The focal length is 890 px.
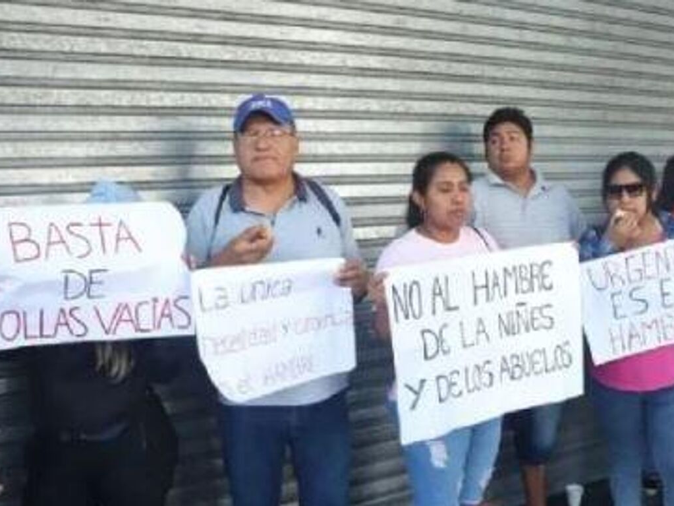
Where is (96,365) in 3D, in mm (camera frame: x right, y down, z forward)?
(-686, 322, 2663)

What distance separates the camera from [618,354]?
3.26 meters

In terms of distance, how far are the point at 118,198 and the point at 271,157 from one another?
478 mm

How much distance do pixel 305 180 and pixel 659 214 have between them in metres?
1.44

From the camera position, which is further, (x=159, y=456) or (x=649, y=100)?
(x=649, y=100)

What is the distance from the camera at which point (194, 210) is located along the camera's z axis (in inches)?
117

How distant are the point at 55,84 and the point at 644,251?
2.13 metres

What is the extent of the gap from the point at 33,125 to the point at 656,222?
2.25m

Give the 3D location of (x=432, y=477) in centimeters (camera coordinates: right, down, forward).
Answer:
(33, 78, 309)

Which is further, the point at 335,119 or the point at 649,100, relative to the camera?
the point at 649,100

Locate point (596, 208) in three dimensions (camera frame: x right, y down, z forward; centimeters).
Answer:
(135, -23, 456)

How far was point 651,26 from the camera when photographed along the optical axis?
15.3 feet

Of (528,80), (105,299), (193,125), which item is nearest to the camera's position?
(105,299)

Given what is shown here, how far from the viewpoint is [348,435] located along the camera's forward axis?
3.14m

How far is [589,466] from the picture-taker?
4.63 metres

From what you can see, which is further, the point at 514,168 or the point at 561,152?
the point at 561,152

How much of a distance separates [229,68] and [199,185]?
0.44 metres

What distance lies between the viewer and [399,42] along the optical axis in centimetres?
376

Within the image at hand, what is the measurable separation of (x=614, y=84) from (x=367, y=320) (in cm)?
191

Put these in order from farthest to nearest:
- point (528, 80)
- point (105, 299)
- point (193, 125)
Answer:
point (528, 80)
point (193, 125)
point (105, 299)

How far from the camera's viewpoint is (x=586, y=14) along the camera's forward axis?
4.36 meters

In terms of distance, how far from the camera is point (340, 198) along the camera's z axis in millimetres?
3301

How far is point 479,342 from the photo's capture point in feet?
9.81
